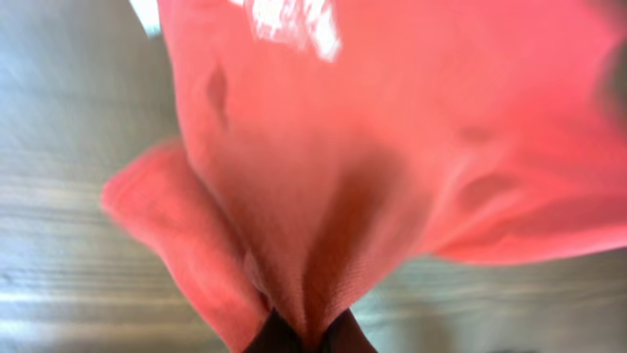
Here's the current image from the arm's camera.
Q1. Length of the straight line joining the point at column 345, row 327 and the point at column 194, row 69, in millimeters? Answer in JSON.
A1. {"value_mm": 216}

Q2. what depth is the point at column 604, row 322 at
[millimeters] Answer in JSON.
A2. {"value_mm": 581}

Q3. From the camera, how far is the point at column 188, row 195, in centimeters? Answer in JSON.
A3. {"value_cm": 23.6}

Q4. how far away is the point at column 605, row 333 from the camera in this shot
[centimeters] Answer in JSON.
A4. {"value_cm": 59.0}

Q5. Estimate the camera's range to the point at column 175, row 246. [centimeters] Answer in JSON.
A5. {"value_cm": 23.7}

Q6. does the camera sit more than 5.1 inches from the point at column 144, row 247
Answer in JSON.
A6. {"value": true}

